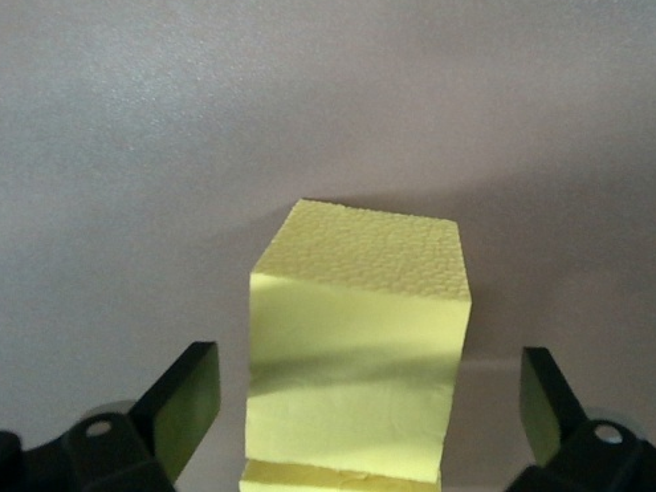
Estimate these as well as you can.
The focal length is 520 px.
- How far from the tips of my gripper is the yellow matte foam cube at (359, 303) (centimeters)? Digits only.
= 3.9
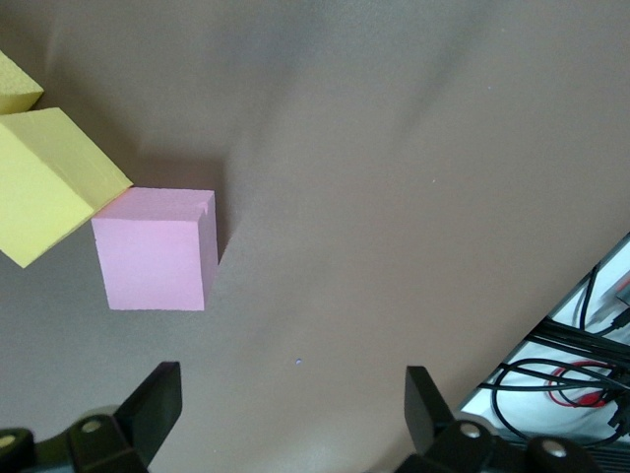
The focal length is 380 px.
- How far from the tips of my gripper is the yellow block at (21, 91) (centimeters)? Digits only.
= 22.4
